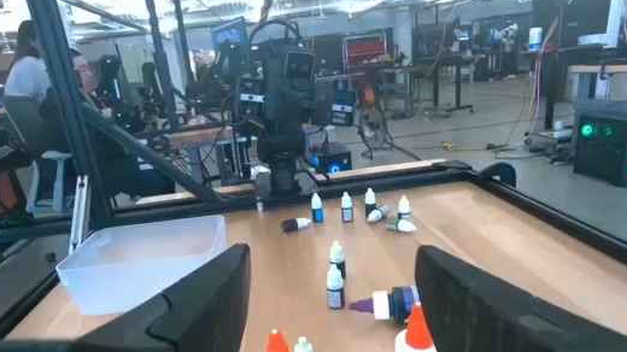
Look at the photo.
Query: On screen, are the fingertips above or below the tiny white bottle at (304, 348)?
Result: above
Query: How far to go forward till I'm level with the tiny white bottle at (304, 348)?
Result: 15.0 centimetres
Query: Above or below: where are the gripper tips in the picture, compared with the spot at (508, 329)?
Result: above
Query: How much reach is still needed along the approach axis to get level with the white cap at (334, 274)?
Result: 26.6 centimetres
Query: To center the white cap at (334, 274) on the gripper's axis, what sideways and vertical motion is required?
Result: right 2.9 centimetres and down 16.3 centimetres
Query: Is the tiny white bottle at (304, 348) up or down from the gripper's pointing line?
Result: down
